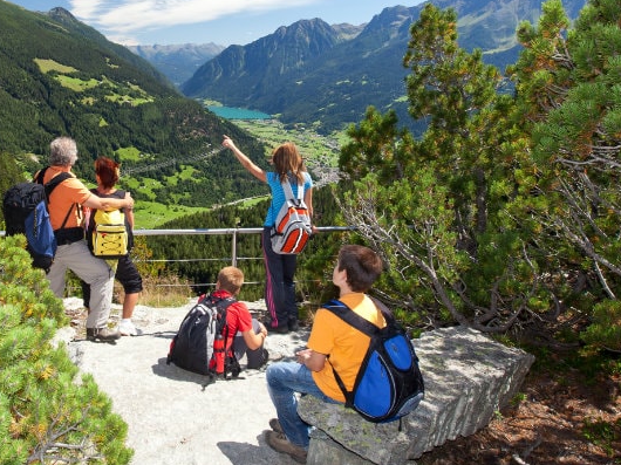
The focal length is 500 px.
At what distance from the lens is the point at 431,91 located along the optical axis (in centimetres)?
724

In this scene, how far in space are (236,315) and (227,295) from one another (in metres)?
0.22

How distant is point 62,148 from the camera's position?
495cm

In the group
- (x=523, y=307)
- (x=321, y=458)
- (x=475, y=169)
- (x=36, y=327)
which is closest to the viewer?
(x=36, y=327)

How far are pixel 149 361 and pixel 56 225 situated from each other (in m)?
1.89

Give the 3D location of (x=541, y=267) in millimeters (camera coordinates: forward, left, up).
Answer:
(6222, -2448, -324)

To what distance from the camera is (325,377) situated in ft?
12.5

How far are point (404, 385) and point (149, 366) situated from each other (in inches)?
124

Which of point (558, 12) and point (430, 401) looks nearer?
point (430, 401)

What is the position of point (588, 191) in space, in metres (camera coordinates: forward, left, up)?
(4.67, -2.23, 0.39)

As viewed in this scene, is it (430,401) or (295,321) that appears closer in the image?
(430,401)

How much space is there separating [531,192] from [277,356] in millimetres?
3430

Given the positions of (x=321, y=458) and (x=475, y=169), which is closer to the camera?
(x=321, y=458)

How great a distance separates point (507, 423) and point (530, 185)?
231 centimetres

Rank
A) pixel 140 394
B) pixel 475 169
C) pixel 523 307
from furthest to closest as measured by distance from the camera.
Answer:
pixel 475 169
pixel 523 307
pixel 140 394

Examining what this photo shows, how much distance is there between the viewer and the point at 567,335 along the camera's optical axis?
6588 millimetres

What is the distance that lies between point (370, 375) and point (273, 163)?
300 centimetres

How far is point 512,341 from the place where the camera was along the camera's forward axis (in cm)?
642

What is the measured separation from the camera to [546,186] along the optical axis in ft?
17.0

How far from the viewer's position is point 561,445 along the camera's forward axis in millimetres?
4997

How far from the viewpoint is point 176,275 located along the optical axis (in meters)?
11.4

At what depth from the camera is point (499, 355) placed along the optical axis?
17.2ft

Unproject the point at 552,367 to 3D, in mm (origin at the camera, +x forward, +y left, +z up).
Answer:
(6400, -2553, -1418)
